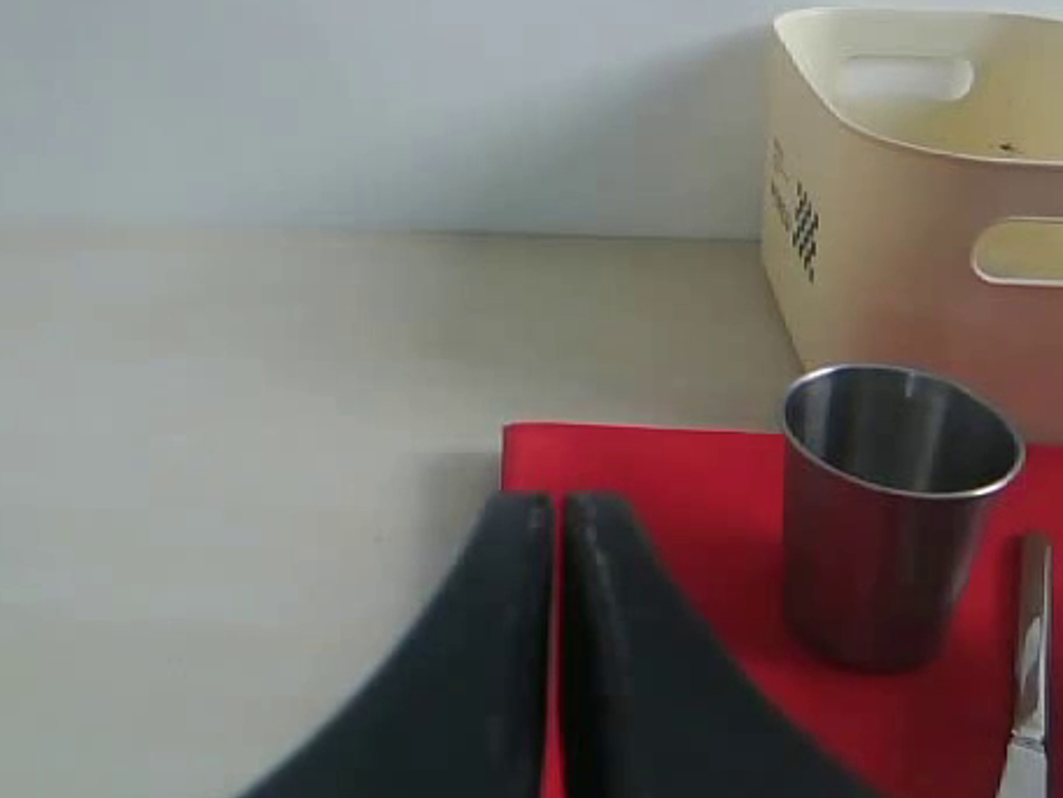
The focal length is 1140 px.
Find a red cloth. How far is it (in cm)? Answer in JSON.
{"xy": [924, 731], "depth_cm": 36.1}
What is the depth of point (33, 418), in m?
0.513
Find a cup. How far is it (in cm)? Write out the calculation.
Pixel: (898, 467)
Edges: (903, 367), (903, 668)
Size in the image = 668 - 367 = 301 px
Physical size ~ 10.3 cm
Distance = focal length * physical size / size in the image = 1140 * 10.3 / 301 = 39.0 cm
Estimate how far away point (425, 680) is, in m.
0.080
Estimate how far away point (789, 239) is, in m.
0.599
